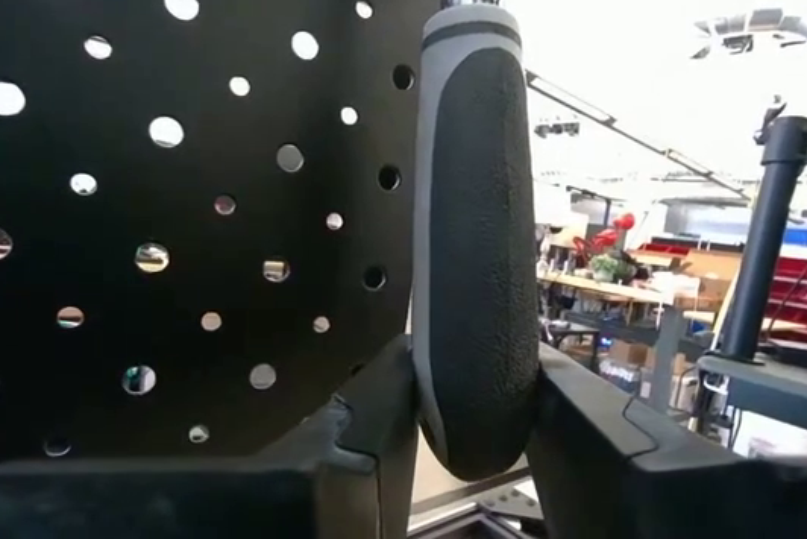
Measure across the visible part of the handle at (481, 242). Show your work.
True size ≈ 2.1 cm
Endpoints: (414, 242), (533, 242)
Size in pixels = 533 − 414 = 119 px
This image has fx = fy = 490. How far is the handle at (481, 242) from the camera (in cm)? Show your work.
Distance from the camera = focal length × true size ÷ size in pixels = 490 × 2.1 ÷ 119 = 8.6 cm
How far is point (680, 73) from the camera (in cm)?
377.0
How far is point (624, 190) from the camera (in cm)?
486.6
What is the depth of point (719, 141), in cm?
435.6
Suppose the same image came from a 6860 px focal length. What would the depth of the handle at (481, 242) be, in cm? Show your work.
Distance from the camera = focal length × true size ÷ size in pixels = 6860 × 2.1 ÷ 119 = 121.1 cm
